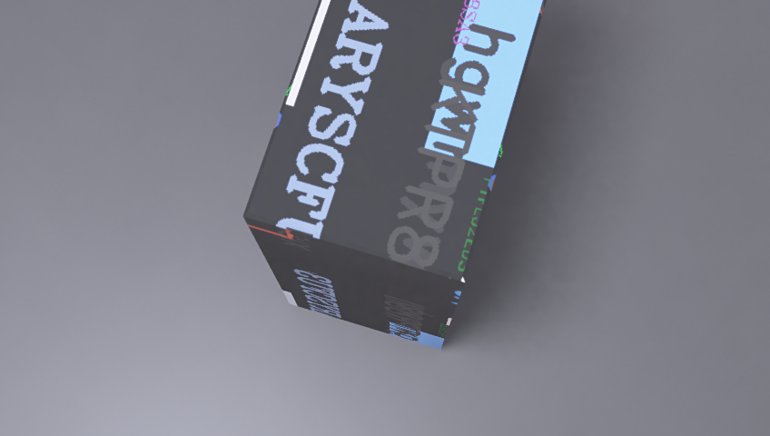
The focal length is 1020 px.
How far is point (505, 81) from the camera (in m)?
0.199
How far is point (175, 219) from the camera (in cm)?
29.1
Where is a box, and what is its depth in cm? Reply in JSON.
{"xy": [389, 156], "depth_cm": 19.5}
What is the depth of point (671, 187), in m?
0.293
